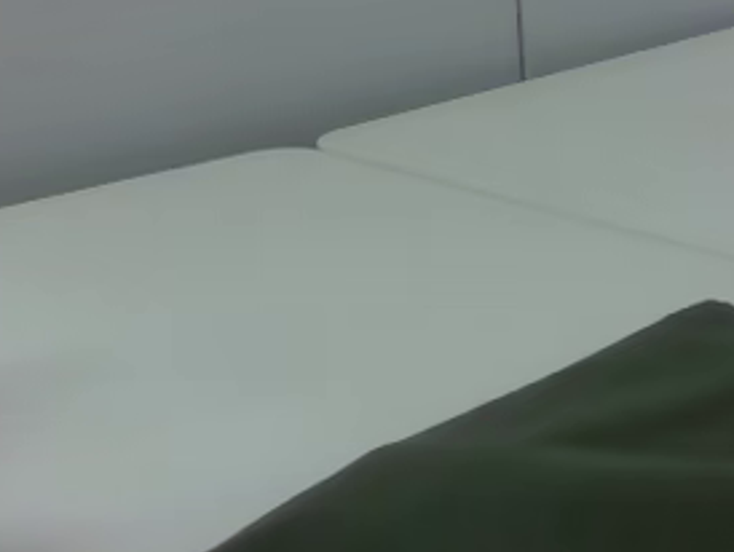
Along the camera's viewing axis, pixel (593, 204) is 74.6 centimetres out.
Along the camera's viewing axis, pixel (330, 33) is 97.0 centimetres out.
Along the camera's viewing axis, pixel (574, 207) is 74.4 centimetres out.
Along the camera's viewing axis, pixel (349, 435) is 51.8 centimetres out.
Along the camera's viewing axis, pixel (384, 349) is 59.0 centimetres out.
Along the camera's viewing axis, pixel (716, 253) is 65.5 centimetres out.
The picture puts pixel (454, 25) at a depth of 101.4 centimetres.
